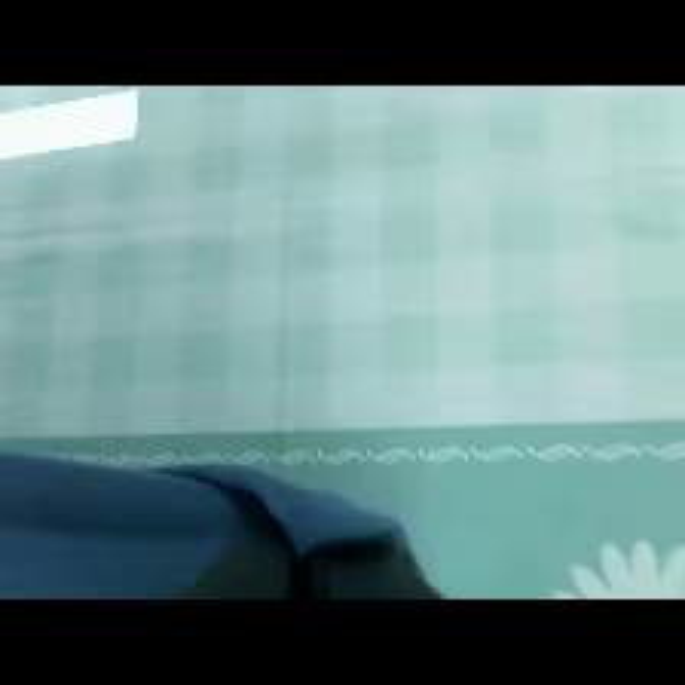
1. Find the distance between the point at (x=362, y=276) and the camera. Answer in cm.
about 52.4cm
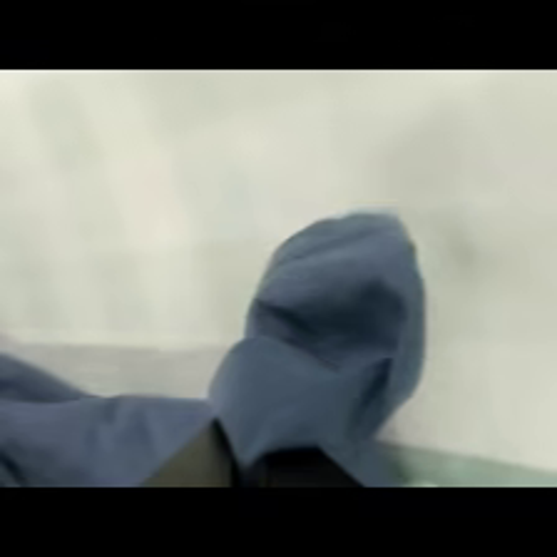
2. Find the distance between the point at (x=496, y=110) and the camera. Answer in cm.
about 16.8cm
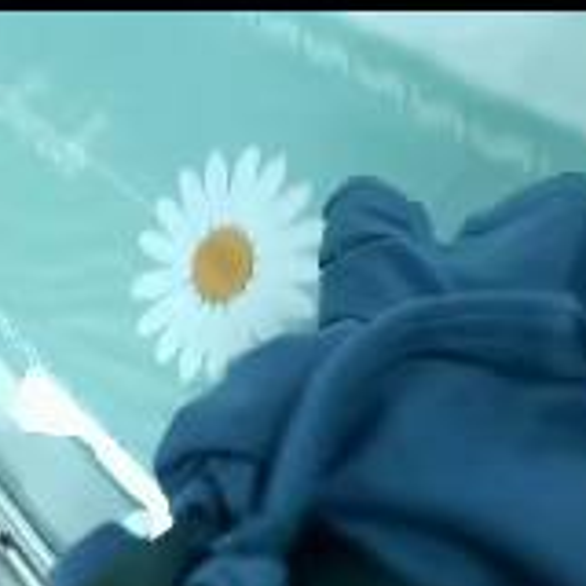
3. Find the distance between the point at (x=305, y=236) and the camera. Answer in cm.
about 40.0cm
